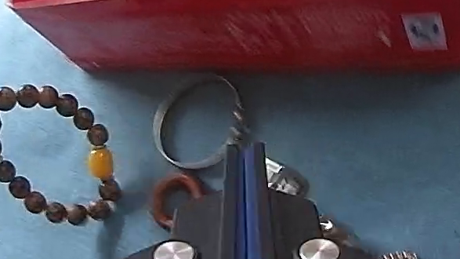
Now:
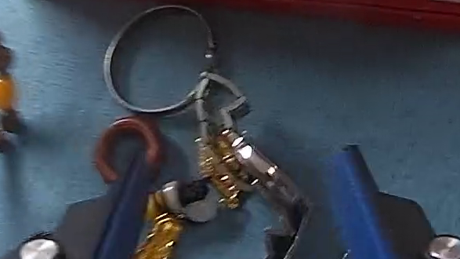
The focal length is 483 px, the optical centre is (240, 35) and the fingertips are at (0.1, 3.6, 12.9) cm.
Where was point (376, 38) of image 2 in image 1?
[377, 86]
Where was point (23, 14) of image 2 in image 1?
[84, 93]
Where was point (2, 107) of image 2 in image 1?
[102, 178]
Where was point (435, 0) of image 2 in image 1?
[416, 47]
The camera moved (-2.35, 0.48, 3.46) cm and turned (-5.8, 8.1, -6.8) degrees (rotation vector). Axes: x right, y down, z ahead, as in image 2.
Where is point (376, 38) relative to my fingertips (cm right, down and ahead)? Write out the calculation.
Same point in image 1: (377, 86)
Lens distortion: small
Corrected for the turn = (377, 86) rotated by (5.8, -8.1, 6.8) degrees = (301, 48)
Parallax in x = 301 - 376 = -75 px
Pixels from centre = 301 - 240 = 61 px
Depth = (focal length * move right - pixels from centre * move ahead) / parallax = (483 * (-2.35) - 61 * 3.46) / (-75) = (-1135.05 - 211.06) / (-75) = -1346.11 / (-75) = 17.9 cm
Right of the camera = (x - centre x) * depth / focal length = (376 - 240) * 17.9 / 483 = 5.0 cm
Down from the camera = (y - centre y) * depth / focal length = (38 - 35) * 17.9 / 483 = 0.1 cm
Offset = (right, down, depth) - fingertips = (5.0, 0.1, 17.9) - (0.1, 3.6, 12.9) = (4.9, -3.5, 5.0) cm
Would closing now pinch that exact spot? no
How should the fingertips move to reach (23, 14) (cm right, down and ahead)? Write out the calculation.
Same point in image 1: (84, 93)
Lens distortion: too large to triangulate
Depth: about 24.1 cm
Right of the camera: about -11.7 cm
Down from the camera: about -1.1 cm
Offset = (right, down, depth) - fingertips = (-11.7, -1.1, 24.1) - (0.1, 3.6, 12.9) = (-11.8, -4.7, 11.2) cm
Would closing now pinch that exact spot? no
